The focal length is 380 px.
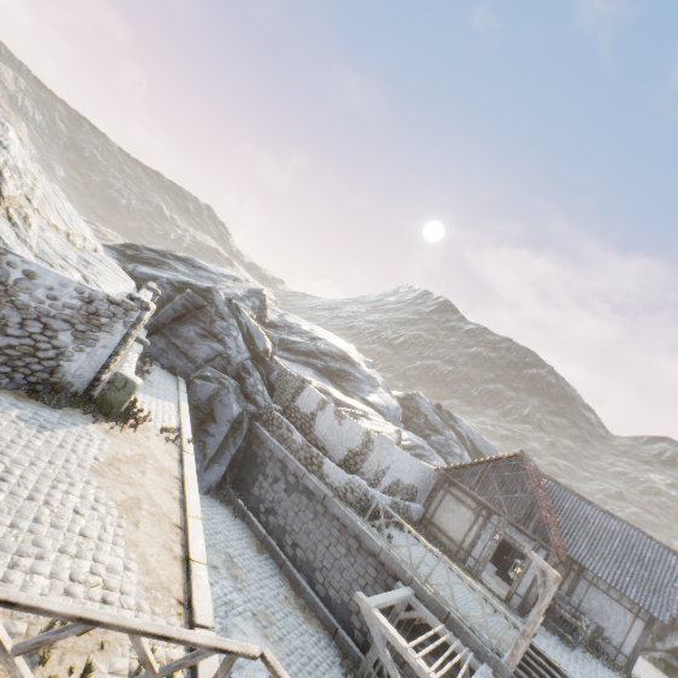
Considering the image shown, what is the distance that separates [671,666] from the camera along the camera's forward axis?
75.0 ft

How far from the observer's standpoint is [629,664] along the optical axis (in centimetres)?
1771

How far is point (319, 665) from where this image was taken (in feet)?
39.4

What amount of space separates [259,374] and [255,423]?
3.08 metres

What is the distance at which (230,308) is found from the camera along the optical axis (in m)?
22.3

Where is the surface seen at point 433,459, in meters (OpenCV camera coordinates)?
(7.60, 9.71, 30.99)

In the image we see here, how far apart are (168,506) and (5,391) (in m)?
4.67

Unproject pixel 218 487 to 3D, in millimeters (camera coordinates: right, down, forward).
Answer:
(-5584, 6889, 18174)

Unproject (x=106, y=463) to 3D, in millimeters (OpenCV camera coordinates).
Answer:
(-5196, 2785, 8811)

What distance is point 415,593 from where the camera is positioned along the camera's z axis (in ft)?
43.1

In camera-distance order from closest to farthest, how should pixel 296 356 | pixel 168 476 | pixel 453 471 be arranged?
pixel 168 476
pixel 453 471
pixel 296 356

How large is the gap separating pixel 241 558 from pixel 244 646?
1125 cm

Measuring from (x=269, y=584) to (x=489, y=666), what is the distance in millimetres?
7495

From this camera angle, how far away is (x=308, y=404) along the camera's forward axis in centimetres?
2021

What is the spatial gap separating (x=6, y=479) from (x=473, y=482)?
1785cm

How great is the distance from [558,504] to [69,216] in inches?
1243

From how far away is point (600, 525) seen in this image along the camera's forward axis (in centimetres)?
2074

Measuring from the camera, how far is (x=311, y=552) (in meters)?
15.5

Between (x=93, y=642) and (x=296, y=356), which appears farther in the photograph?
(x=296, y=356)

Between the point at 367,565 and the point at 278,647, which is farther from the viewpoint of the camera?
the point at 367,565

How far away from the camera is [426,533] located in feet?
62.0

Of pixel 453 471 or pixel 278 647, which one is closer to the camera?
pixel 278 647

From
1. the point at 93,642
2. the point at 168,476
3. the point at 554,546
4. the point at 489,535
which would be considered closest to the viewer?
the point at 93,642
